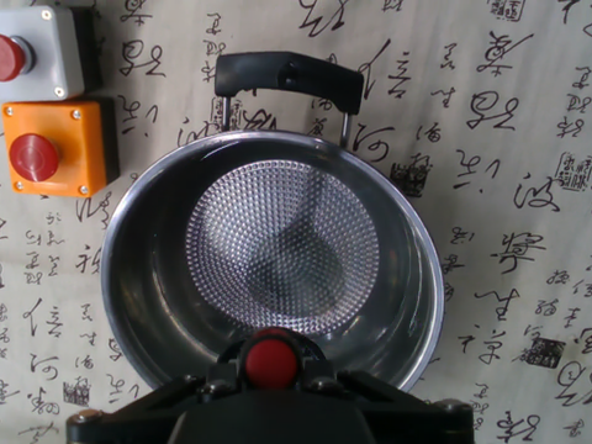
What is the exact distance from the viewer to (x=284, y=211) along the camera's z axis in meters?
0.523

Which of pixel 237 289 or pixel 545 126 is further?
pixel 237 289

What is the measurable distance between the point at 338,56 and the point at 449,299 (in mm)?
251

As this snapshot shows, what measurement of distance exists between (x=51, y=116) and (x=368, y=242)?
0.296m

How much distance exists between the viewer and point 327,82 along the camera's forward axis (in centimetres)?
37.9

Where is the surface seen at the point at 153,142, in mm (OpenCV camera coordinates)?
(-134, -75, 519)

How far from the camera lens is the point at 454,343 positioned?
0.557 metres

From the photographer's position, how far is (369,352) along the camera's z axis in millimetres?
530

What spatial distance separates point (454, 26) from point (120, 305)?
366mm

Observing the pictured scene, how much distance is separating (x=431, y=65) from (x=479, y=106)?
0.054 meters

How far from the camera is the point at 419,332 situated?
0.466m

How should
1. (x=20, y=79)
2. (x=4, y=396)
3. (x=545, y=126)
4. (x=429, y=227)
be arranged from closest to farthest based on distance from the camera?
(x=20, y=79)
(x=545, y=126)
(x=429, y=227)
(x=4, y=396)

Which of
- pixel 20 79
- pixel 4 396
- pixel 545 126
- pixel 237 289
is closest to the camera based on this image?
pixel 20 79

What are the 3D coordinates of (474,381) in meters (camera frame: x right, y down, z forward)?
(0.179, 0.160, 0.568)

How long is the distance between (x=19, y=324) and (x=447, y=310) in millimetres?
454

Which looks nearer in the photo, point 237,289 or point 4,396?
point 237,289

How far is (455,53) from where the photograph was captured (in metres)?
0.465

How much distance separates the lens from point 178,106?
1.656 ft

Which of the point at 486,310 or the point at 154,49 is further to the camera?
the point at 486,310

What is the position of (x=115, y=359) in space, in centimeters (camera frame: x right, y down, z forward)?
(-19.8, 15.1, 60.9)

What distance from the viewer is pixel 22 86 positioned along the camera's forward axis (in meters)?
0.446

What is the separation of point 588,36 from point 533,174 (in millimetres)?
117

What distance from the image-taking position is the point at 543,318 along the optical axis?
537 mm
